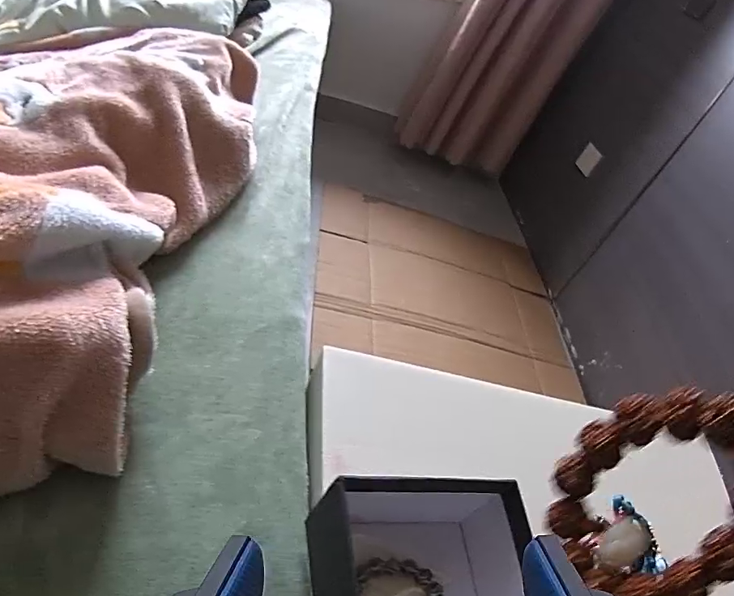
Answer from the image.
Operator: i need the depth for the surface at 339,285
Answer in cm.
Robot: 110.9 centimetres
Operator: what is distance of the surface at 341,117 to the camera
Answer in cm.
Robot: 172.0 centimetres
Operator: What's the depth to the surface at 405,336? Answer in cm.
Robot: 106.5 centimetres
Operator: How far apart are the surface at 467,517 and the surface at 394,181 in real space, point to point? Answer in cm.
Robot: 138.5 centimetres
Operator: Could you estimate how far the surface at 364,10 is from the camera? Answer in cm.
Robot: 146.0 centimetres
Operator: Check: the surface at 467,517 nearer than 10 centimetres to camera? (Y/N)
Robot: N
